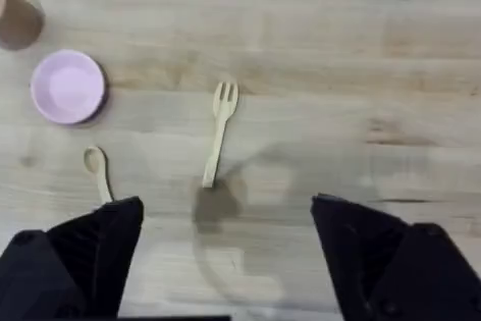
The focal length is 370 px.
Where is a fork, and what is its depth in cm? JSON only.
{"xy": [225, 98], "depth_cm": 39.5}
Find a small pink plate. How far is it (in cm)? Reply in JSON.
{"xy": [67, 85], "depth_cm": 40.1}
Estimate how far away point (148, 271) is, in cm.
40.1
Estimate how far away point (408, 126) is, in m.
0.387
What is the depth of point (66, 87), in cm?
40.1
